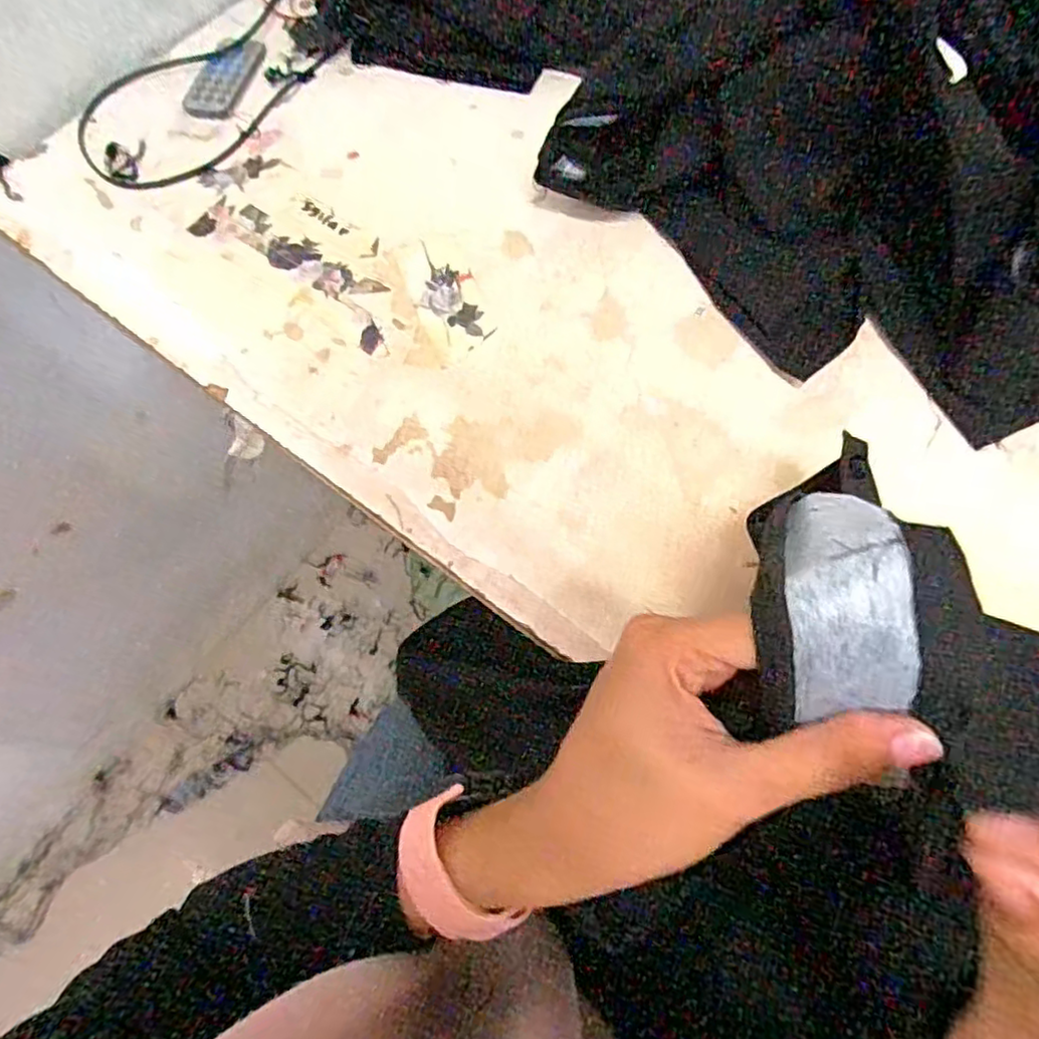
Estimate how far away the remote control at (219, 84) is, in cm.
50.5
